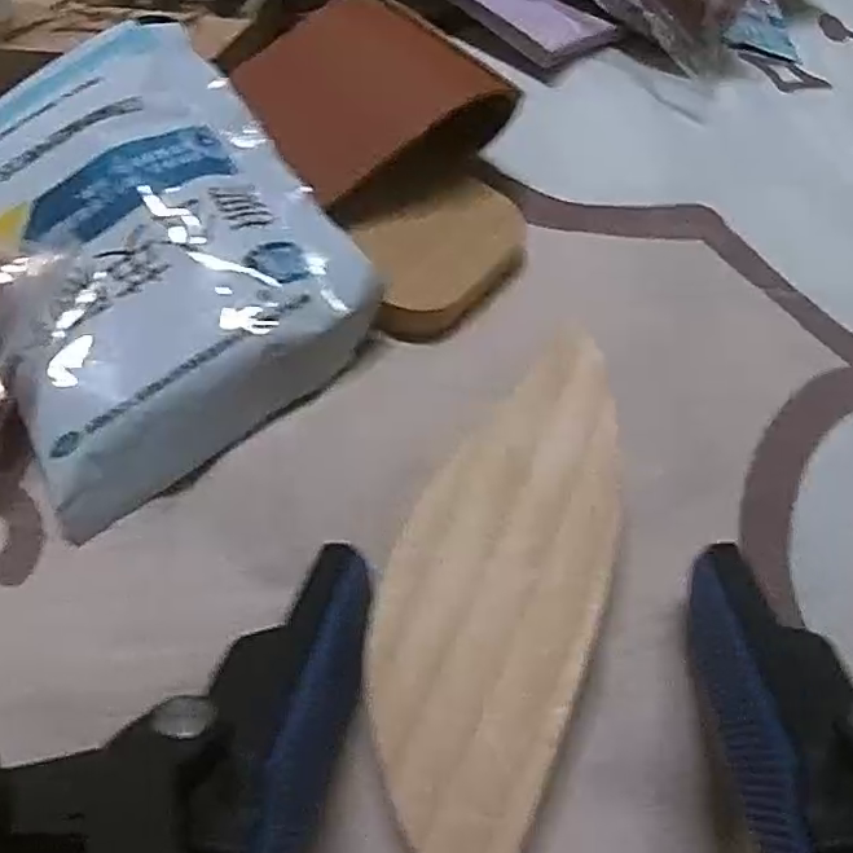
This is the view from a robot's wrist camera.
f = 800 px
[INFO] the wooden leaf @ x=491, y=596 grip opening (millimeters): 32
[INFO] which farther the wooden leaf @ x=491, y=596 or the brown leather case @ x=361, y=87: brown leather case
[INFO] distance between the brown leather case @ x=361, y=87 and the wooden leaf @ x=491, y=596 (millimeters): 100
